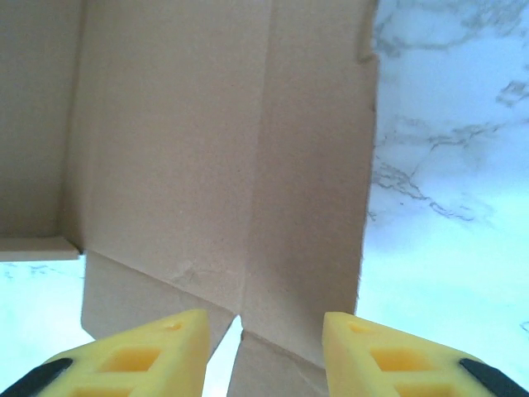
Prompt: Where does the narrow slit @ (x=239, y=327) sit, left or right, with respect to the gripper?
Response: left

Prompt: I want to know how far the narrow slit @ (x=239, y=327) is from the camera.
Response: I'd say 19.7 centimeters.

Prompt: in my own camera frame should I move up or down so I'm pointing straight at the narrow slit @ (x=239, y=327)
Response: Down in the wrist-cam view.

